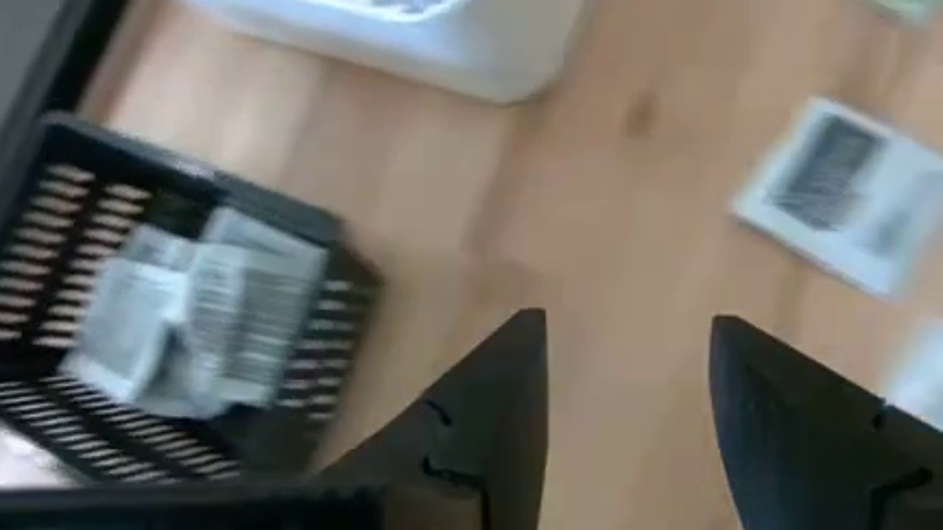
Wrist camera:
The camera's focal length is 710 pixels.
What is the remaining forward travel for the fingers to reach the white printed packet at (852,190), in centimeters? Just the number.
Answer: 12.2
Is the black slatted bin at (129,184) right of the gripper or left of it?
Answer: left
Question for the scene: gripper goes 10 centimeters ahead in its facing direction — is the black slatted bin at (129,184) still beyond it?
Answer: yes
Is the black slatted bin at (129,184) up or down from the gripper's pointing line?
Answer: down
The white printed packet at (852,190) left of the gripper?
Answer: no
